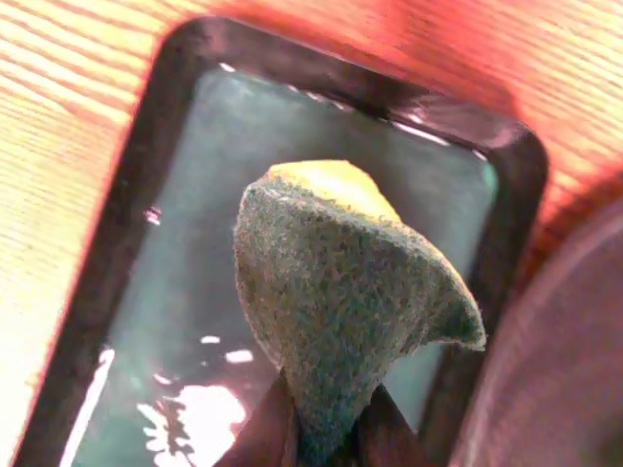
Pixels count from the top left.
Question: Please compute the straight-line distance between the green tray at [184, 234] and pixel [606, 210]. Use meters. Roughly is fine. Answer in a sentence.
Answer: The distance separating the green tray at [184, 234] and pixel [606, 210] is roughly 0.23 meters.

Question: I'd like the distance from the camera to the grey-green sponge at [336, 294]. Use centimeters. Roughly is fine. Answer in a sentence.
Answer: Seen from the camera, the grey-green sponge at [336, 294] lies at a depth of 7 centimeters.

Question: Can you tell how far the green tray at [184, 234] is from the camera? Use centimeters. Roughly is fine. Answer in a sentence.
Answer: In camera coordinates, the green tray at [184, 234] has a depth of 23 centimeters.

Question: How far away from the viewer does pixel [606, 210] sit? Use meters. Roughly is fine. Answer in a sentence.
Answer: Relative to the camera, pixel [606, 210] sits at a depth of 0.23 meters.

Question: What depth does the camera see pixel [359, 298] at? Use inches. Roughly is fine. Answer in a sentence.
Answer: In camera coordinates, pixel [359, 298] has a depth of 3 inches.

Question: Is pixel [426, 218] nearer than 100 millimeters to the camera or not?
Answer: no

